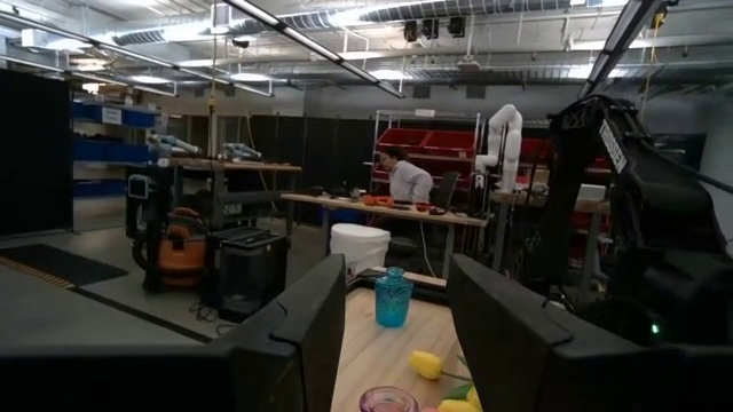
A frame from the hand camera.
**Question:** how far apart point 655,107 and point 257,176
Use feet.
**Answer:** 14.7 ft

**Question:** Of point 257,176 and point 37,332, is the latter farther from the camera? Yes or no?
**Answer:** no

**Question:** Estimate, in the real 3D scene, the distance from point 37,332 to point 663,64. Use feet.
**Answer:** 17.9 ft

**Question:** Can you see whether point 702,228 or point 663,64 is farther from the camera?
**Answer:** point 663,64

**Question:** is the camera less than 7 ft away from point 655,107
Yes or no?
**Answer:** no

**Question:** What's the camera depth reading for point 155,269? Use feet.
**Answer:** 8.9 ft

